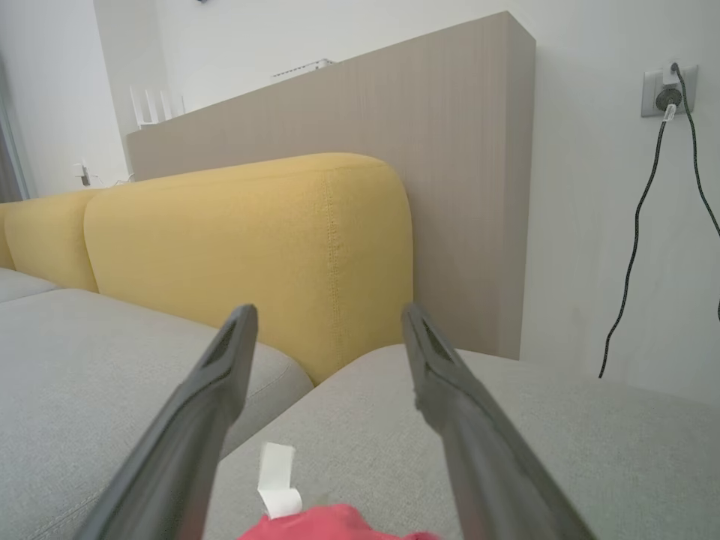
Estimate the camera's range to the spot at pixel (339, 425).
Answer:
39.0 centimetres
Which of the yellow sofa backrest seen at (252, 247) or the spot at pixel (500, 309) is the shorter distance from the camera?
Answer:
the yellow sofa backrest seen at (252, 247)
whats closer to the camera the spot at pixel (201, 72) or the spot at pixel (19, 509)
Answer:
the spot at pixel (19, 509)
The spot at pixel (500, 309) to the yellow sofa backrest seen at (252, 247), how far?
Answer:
53.6 centimetres
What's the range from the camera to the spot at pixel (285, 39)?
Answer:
121.6 centimetres
